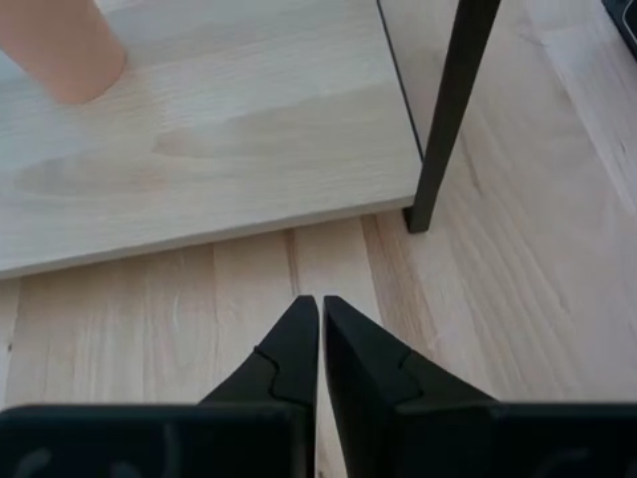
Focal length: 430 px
Q1. What's the z-distance of the surface at 530,116 from the camera? Answer in a sentence.
A1. Judging by eye, the surface at 530,116 is 27.7 centimeters from the camera.

Q2. Estimate the distance from the camera to the surface at 577,43. Tell me briefly.
A2. The surface at 577,43 sits 29.5 centimeters from the camera.

Q3. What is the distance between the camera and the surface at 381,383? Tell me briefly.
A3. The surface at 381,383 sits 6.4 centimeters from the camera.

Q4. Measure the surface at 543,226 to the surface at 143,345, straight line. Answer in a sentence.
A4. The distance from the surface at 543,226 to the surface at 143,345 is 24.0 centimeters.

Q5. What's the distance to the surface at 143,345 from the camera position? Tell me briefly.
A5. The depth of the surface at 143,345 is 24.9 centimeters.

Q6. Could you work out the distance between the surface at 381,383 and the surface at 577,43? Reply in plain English.
A6. Straight-line distance, the surface at 381,383 to the surface at 577,43: 31.7 centimeters.

Q7. Estimate the distance from the camera to the surface at 543,226. Answer in a sentence.
A7. Relative to the camera, the surface at 543,226 sits at a depth of 24.9 centimeters.

Q8. So how far away from us is the surface at 68,254 in this picture? Answer in a sentence.
A8. Judging by eye, the surface at 68,254 is 23.0 centimeters from the camera.

